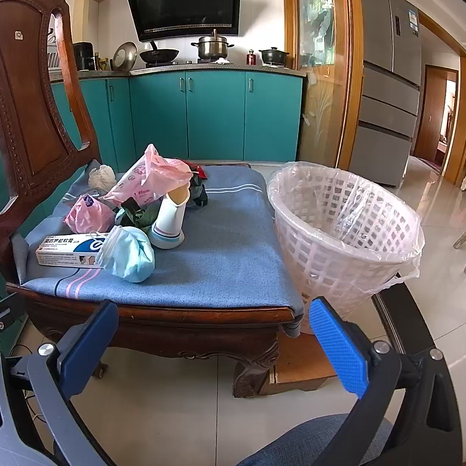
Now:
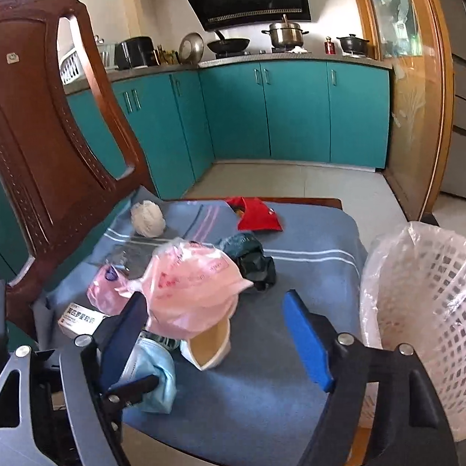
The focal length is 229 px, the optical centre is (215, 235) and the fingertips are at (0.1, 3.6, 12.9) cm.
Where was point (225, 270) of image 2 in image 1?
[182, 163]
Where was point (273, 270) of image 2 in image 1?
[205, 193]
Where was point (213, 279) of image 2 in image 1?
[174, 168]
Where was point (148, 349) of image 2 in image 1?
[128, 230]
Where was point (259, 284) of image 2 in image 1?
[197, 201]
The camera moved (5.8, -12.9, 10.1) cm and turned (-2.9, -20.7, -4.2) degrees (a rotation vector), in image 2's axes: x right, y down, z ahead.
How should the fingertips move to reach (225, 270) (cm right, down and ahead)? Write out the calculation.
Same point in image 1: (182, 163)
Lens distortion: small
With the camera's turn undone = (182, 163) rotated by (2.9, 20.7, 4.2) degrees = (272, 149)
Parallax in y = 149 - 270 = -121 px
Pixels from centre = 149 - 235 = -86 px
Depth = (focal length * move down - pixels from centre * move ahead) / parallax = (229 * (-12.9) - (-86) * 10.1) / (-121) = (-2954.1 - (-868.6)) / (-121) = -2085.5 / (-121) = 17.2 cm
Right of the camera = (x - centre x) * depth / focal length = (225 - 215) * 17.2 / 229 = 0.8 cm
Down from the camera = (y - centre y) * depth / focal length = (270 - 235) * 17.2 / 229 = 2.6 cm
Offset = (right, down, depth) - fingertips = (0.8, 2.6, 17.2) - (0.1, 3.6, 12.9) = (0.7, -1.0, 4.3) cm
Between the fingers? no
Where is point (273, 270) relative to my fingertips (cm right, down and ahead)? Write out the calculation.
Same point in image 1: (205, 193)
Lens distortion: small
With the camera's turn undone = (205, 193) rotated by (2.9, 20.7, 4.2) degrees = (294, 181)
Parallax in y = 181 - 270 = -89 px
Pixels from centre = 181 - 235 = -54 px
Depth = (focal length * move down - pixels from centre * move ahead) / parallax = (229 * (-12.9) - (-54) * 10.1) / (-89) = (-2954.1 - (-545.4)) / (-89) = -2408.7 / (-89) = 27.1 cm
Right of the camera: about 7.1 cm
Down from the camera: about 4.3 cm
Offset = (right, down, depth) - fingertips = (7.1, 4.3, 27.1) - (0.1, 3.6, 12.9) = (7.0, 0.7, 14.2) cm
Between the fingers? no
